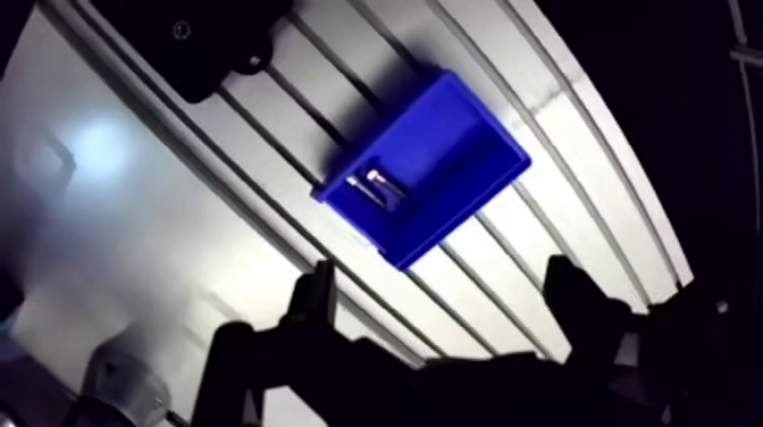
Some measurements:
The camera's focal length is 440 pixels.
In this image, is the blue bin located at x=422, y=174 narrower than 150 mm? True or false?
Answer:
true
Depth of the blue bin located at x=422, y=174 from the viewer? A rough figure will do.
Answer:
42 cm
